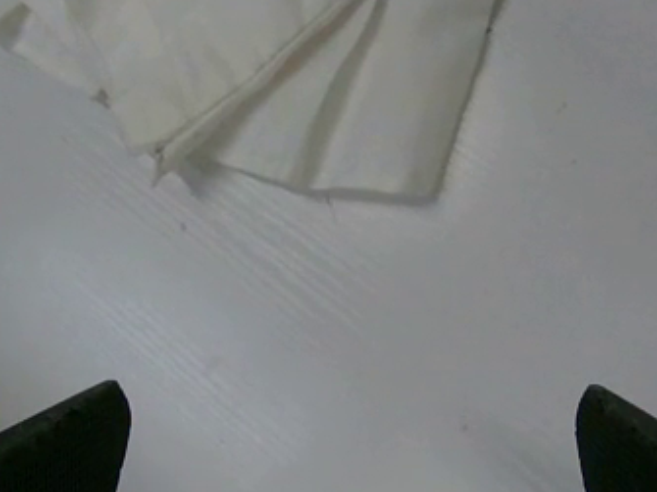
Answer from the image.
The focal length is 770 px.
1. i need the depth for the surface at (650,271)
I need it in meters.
0.312 meters
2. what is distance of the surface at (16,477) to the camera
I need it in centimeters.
10.5 centimeters
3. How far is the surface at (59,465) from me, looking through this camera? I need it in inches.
4.7 inches
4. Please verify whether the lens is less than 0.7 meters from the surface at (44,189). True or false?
true
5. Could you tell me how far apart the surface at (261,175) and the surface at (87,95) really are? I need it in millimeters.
99 millimeters
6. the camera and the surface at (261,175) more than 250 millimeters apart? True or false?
true
